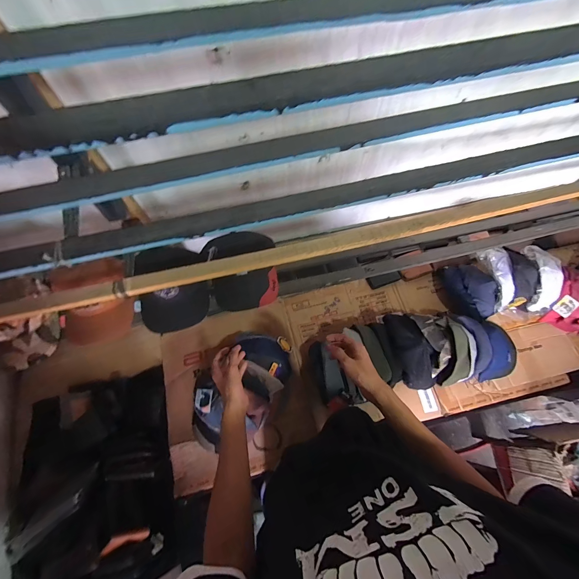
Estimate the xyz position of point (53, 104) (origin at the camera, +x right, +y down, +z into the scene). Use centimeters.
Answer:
(-34.0, -26.6, 40.6)

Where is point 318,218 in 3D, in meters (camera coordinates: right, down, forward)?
(0.113, -0.274, 1.087)

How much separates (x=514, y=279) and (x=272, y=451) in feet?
2.897

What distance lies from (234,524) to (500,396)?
2.830 feet

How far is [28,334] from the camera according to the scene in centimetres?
67.0

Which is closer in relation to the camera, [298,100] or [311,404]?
[298,100]

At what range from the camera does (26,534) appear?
0.686 meters

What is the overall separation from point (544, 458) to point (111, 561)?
1114 millimetres

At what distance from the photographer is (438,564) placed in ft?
0.767

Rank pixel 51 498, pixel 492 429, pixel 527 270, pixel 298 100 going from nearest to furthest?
1. pixel 298 100
2. pixel 51 498
3. pixel 527 270
4. pixel 492 429

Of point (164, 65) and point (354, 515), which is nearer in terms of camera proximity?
point (354, 515)

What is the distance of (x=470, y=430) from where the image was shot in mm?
1387

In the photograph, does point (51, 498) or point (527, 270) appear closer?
point (51, 498)

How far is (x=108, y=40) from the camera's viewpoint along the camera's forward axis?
1.574ft

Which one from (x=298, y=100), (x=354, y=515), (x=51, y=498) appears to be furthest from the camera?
(x=51, y=498)

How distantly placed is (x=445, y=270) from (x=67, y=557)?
1.285 meters

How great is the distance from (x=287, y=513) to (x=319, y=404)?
1.376ft

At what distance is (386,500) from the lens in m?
0.339

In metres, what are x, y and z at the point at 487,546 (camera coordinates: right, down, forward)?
(0.167, 0.218, 0.239)

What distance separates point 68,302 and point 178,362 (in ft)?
1.495

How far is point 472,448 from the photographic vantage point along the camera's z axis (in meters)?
1.377

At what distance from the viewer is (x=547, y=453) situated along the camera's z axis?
758 mm

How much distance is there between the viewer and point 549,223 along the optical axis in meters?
1.050
